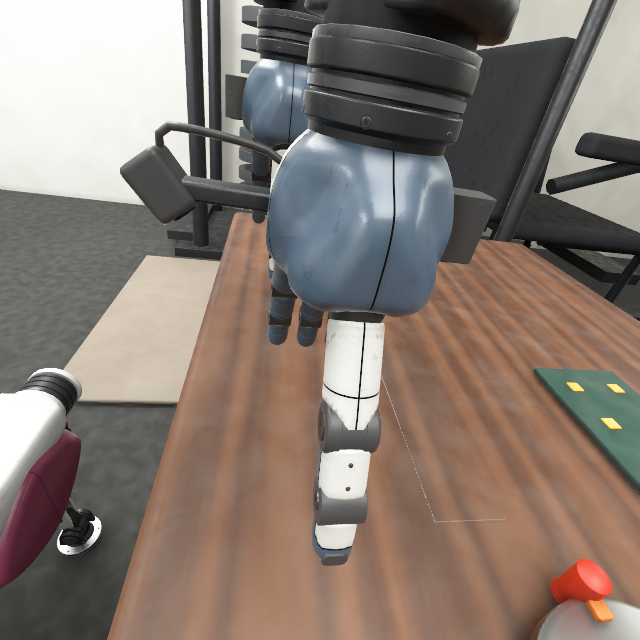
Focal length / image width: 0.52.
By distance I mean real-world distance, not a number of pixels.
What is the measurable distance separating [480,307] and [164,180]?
2.042 ft

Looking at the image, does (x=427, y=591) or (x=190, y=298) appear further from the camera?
(x=190, y=298)

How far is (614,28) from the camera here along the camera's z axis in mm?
2626

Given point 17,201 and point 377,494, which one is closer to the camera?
point 377,494

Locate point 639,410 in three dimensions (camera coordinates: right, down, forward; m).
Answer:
(0.406, 0.115, 0.445)

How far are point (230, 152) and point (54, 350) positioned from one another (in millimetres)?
2061

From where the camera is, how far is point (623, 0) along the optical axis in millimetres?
2537

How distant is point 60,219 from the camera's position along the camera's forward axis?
2.476m

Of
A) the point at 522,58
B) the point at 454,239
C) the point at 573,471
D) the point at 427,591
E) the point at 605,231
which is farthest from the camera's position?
the point at 605,231

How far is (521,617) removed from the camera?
0.248 m

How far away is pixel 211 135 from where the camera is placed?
13.4 cm

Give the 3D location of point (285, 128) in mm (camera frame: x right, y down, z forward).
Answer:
(-27, -149, 273)

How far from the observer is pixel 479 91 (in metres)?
2.053

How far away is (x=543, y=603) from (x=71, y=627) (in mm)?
963

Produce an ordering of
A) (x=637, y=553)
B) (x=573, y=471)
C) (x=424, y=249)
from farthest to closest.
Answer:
(x=573, y=471) → (x=637, y=553) → (x=424, y=249)

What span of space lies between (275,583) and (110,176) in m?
3.341

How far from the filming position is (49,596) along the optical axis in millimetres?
785

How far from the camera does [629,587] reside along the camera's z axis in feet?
0.905

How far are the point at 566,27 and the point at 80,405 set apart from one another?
387.6 cm

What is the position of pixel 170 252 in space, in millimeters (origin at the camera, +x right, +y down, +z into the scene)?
(-983, -444, 2300)

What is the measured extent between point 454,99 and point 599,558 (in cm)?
37.5

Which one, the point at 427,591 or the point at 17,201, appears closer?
the point at 427,591

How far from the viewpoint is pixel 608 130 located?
303.6 centimetres
